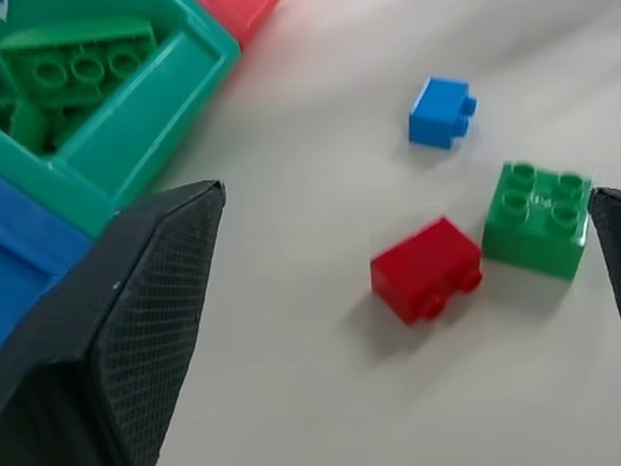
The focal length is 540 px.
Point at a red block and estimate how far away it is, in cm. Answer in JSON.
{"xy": [431, 265], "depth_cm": 17.2}
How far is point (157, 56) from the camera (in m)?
0.217
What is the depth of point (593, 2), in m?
0.322
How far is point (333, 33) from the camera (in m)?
0.308
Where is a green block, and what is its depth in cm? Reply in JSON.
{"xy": [538, 215], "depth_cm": 18.2}
